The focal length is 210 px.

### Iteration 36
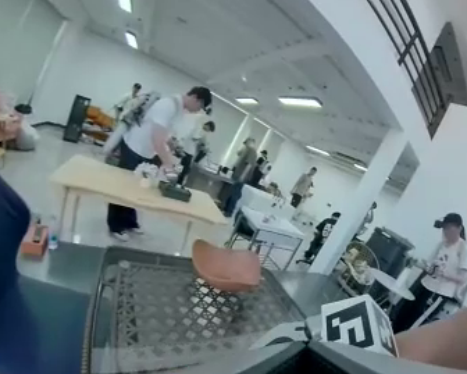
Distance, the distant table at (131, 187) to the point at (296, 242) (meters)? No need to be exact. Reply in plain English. A straight line from the distant table at (131, 187) to the point at (296, 242) would be 1.7 m long.
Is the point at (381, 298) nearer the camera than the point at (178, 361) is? no
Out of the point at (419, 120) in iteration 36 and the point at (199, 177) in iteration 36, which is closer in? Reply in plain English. The nearer to the camera, of the point at (419, 120) in iteration 36 and the point at (199, 177) in iteration 36, is the point at (419, 120) in iteration 36.
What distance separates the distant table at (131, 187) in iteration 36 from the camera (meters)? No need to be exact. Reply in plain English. The distance between the lens and the distant table at (131, 187) in iteration 36 is 1.8 m.

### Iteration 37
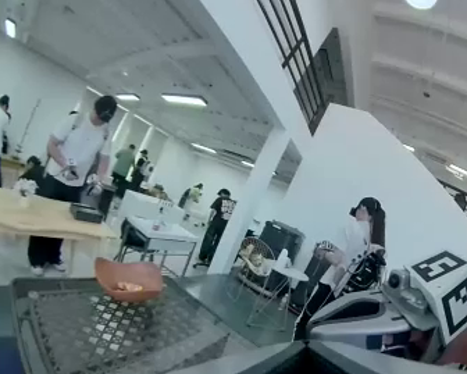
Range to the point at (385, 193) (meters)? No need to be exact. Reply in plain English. The camera's distance to the point at (385, 193) comes out to 2.6 m.
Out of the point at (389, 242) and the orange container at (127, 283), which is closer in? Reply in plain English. In this photo, of the point at (389, 242) and the orange container at (127, 283), the one closer to the camera is the orange container at (127, 283).
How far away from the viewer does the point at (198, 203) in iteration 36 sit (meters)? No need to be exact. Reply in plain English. The camera sees the point at (198, 203) in iteration 36 at a depth of 2.0 m.
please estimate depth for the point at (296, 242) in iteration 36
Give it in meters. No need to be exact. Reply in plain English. Measured from the camera, the point at (296, 242) in iteration 36 is 2.3 m away.
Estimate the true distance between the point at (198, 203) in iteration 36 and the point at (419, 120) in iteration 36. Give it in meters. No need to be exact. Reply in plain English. Taking depth into account, the point at (198, 203) in iteration 36 and the point at (419, 120) in iteration 36 are 3.0 m apart.
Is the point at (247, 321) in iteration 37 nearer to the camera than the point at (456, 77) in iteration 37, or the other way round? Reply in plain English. Comparing the point at (456, 77) in iteration 37 with the point at (247, 321) in iteration 37, the nearer to the camera is the point at (247, 321) in iteration 37.
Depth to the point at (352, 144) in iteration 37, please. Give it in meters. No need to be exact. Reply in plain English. The estimated depth of the point at (352, 144) in iteration 37 from the camera is 3.2 m.
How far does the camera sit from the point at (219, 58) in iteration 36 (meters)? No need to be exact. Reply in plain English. Relative to the camera, the point at (219, 58) in iteration 36 sits at a depth of 4.3 m.
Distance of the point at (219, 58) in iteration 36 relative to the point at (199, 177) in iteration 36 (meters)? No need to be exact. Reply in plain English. The point at (199, 177) in iteration 36 and the point at (219, 58) in iteration 36 sit about 2.5 m from each other.
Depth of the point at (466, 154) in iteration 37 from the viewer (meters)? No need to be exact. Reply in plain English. The distance between the lens and the point at (466, 154) in iteration 37 is 3.6 m.
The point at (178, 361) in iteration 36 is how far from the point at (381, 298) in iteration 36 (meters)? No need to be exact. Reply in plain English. The vector from the point at (381, 298) in iteration 36 to the point at (178, 361) in iteration 36 has a length of 2.3 m.
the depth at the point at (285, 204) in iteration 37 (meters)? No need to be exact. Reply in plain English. From where the picture was taken, the point at (285, 204) in iteration 37 is about 3.5 m away.
